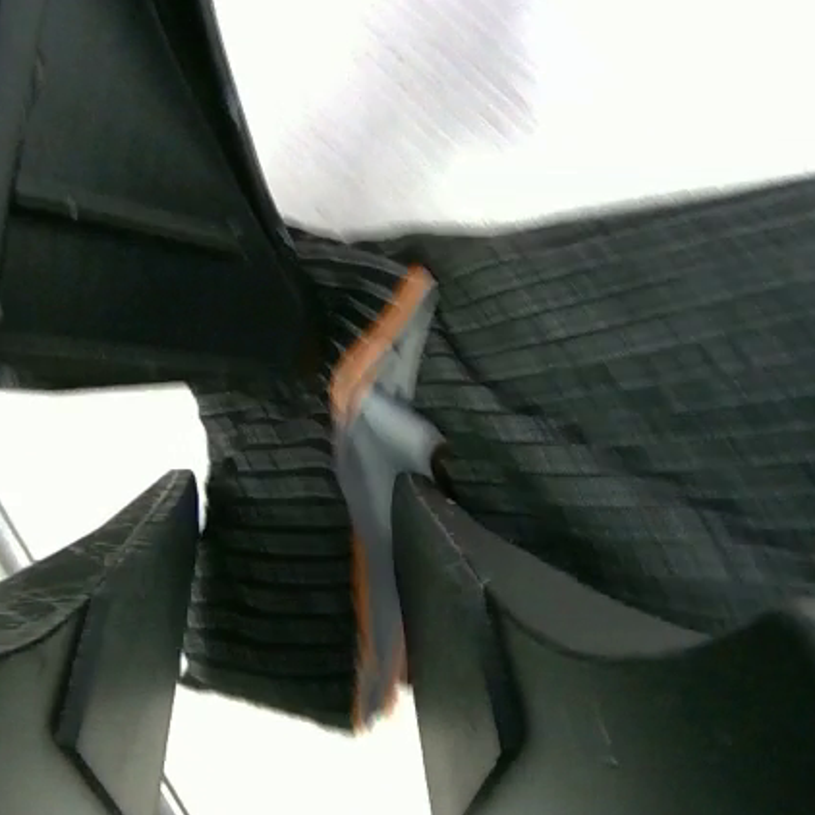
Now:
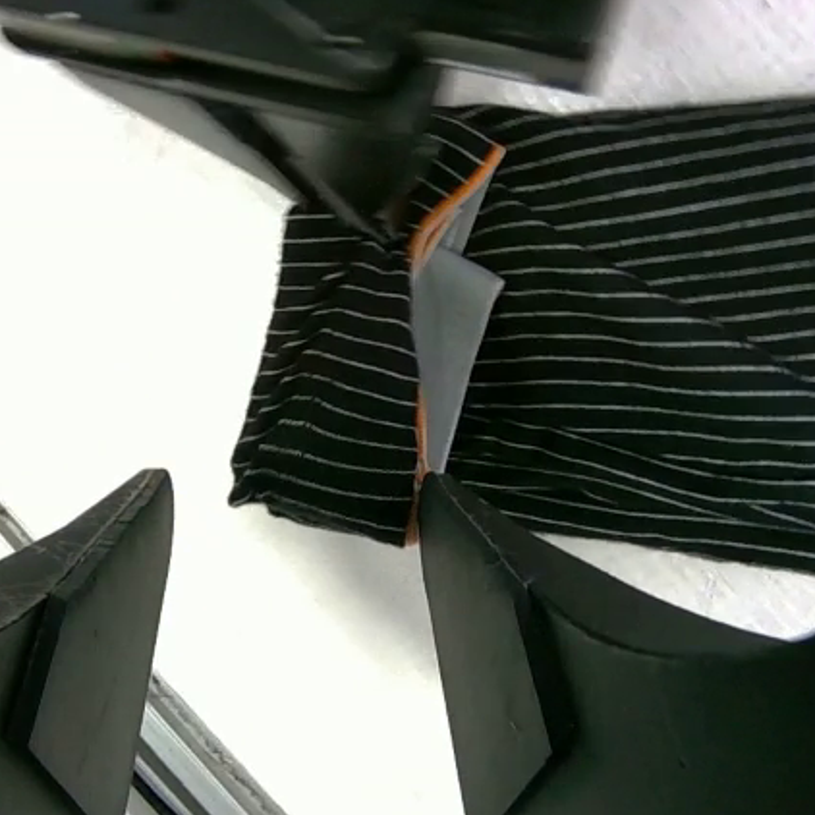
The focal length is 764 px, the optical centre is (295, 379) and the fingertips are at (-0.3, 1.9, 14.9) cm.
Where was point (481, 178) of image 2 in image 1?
[404, 315]
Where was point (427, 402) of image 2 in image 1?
[369, 575]
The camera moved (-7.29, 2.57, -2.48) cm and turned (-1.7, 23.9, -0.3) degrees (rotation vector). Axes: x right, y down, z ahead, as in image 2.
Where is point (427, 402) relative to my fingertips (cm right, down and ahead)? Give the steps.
Same point in image 1: (369, 575)
Lens distortion: small
Without the rotation = (369, 575) rotated by (1.7, -23.9, 0.3) degrees = (41, 559)
Disparity in x = 41 - 427 = -386 px
Pixels from centre = 41 - 295 = -254 px
Depth = (focal length * move right - pixels from centre * move ahead) / disparity = (764 * (-7.29) - (-254) * (-2.48)) / (-386) = (-5569.56 - 629.92) / (-386) = -6199.48 / (-386) = 16.1 cm
Right of the camera = (x - centre x) * depth / focal length = (427 - 295) * 16.1 / 764 = 2.8 cm
Down from the camera = (y - centre y) * depth / focal length = (402 - 379) * 16.1 / 764 = 0.5 cm
Offset = (right, down, depth) - fingertips = (2.8, 0.5, 16.1) - (-0.3, 1.9, 14.9) = (3.1, -1.4, 1.2) cm
Between the fingers? no
